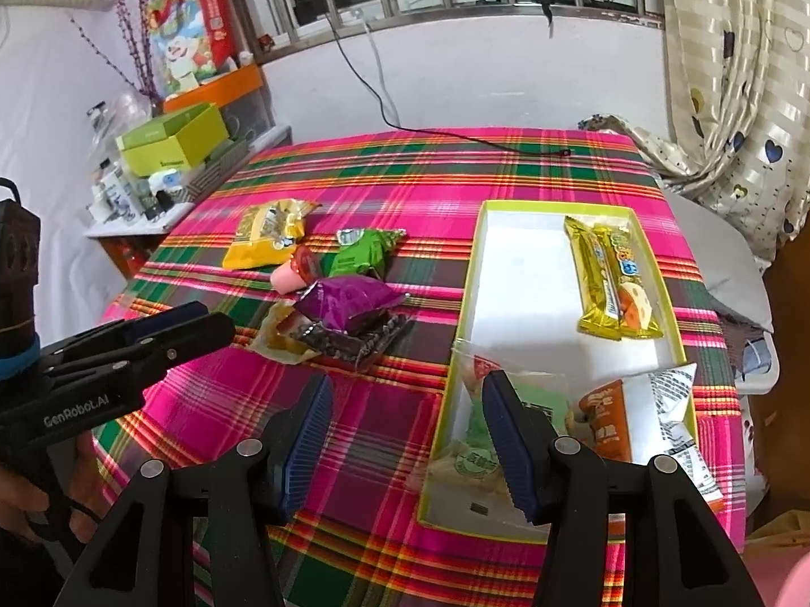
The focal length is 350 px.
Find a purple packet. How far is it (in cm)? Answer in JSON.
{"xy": [349, 303], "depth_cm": 22.8}
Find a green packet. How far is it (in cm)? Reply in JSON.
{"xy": [364, 247], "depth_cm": 30.5}
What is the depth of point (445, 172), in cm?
45.2
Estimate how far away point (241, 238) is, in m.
0.36
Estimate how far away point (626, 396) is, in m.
0.14
